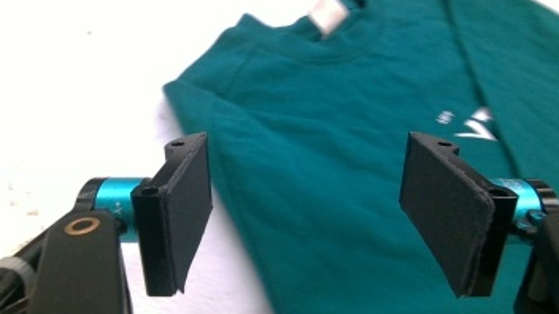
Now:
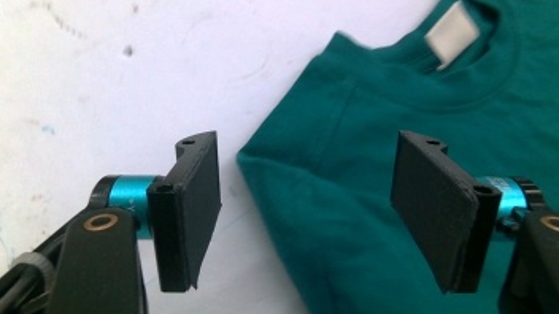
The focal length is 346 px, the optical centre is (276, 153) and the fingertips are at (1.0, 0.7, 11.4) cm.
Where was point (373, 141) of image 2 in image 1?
[267, 81]
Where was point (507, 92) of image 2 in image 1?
[371, 51]
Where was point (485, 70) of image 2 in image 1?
[353, 36]
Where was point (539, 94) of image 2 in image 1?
[396, 53]
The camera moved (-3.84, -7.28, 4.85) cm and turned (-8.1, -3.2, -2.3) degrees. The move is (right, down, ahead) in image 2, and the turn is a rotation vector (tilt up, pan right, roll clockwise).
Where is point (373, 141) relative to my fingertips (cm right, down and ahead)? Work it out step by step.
In image 1: (267, 81)
Lens distortion: small
With the camera's turn undone = (267, 81) rotated by (8.1, 3.2, 2.3) degrees = (290, 28)
Disparity in y = 28 - 141 = -113 px
Pixels from centre = 28 - 153 = -125 px
Depth = (focal length * move down - pixels from centre * move ahead) / disparity = (346 * (-7.28) - (-125) * 4.85) / (-113) = (-2518.88 - (-606.25)) / (-113) = -1912.63 / (-113) = 16.9 cm
Right of the camera = (x - centre x) * depth / focal length = (373 - 276) * 16.9 / 346 = 4.7 cm
Down from the camera = (y - centre y) * depth / focal length = (141 - 153) * 16.9 / 346 = -0.6 cm
Offset = (right, down, depth) - fingertips = (4.7, -0.6, 16.9) - (1.0, 0.7, 11.4) = (3.7, -1.3, 5.5) cm
Between the fingers? no
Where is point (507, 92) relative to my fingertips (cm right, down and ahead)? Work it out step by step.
In image 1: (371, 51)
Lens distortion: small
With the camera's turn undone = (371, 51) rotated by (8.1, 3.2, 2.3) degrees = (403, -3)
Disparity in x = 403 - 507 = -104 px
Pixels from centre = 403 - 276 = 127 px
Depth = (focal length * move right - pixels from centre * move ahead) / disparity = (346 * (-3.84) - 127 * 4.85) / (-104) = (-1328.64 - 615.95) / (-104) = -1944.59 / (-104) = 18.7 cm
Right of the camera: about 12.6 cm
Down from the camera: about -3.4 cm
Offset = (right, down, depth) - fingertips = (12.6, -3.4, 18.7) - (1.0, 0.7, 11.4) = (11.6, -4.1, 7.3) cm
Between the fingers? no
